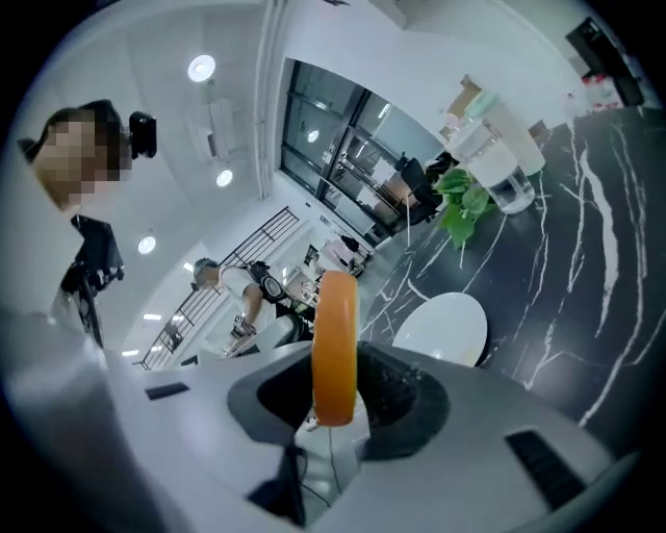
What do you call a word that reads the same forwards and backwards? A word that reads the same both ways is called a palindrome.
Measure the straight-line distance from the plate at pixel [441, 329] to point [382, 360]. Measure in centimeters. No need to be exact. Say it as you would aloud. eighteen centimetres
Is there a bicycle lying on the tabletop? No, there isn't a bicycle on the tabletop.
Which is closer to where the photo was taken from, the spot at pixel [335, 344] or the plate at pixel [441, 329]? the spot at pixel [335, 344]
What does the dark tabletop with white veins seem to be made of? Marble or similar stone
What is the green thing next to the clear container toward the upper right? It is a leafy plant, or something made to look like one.
